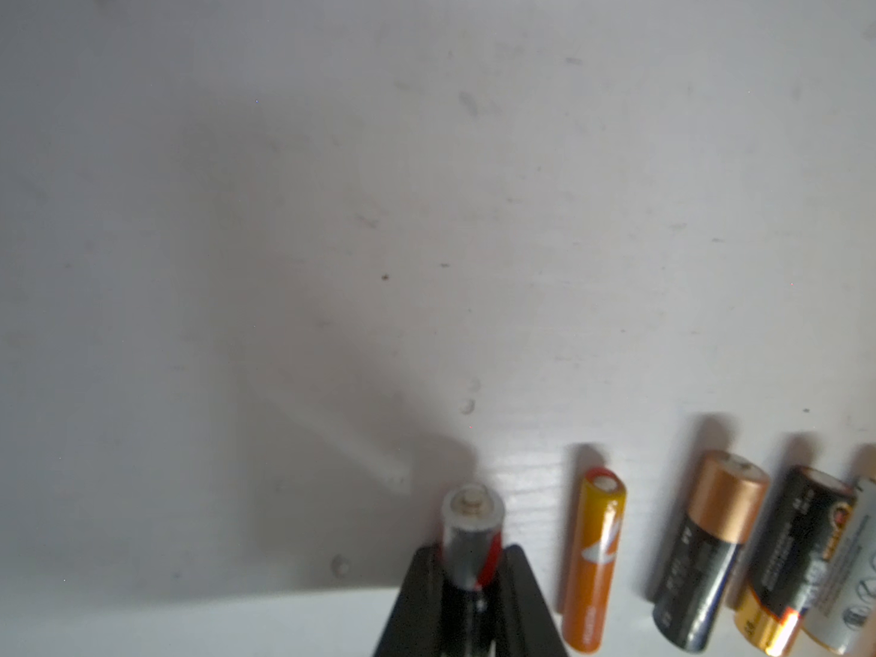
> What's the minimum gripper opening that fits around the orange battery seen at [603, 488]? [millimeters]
approx. 11 mm
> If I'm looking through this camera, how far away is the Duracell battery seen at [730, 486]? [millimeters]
approx. 97 mm
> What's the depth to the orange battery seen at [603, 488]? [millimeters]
approx. 94 mm
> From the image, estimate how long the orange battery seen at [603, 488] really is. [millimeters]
approx. 46 mm
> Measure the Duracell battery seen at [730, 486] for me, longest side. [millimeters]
approx. 51 mm
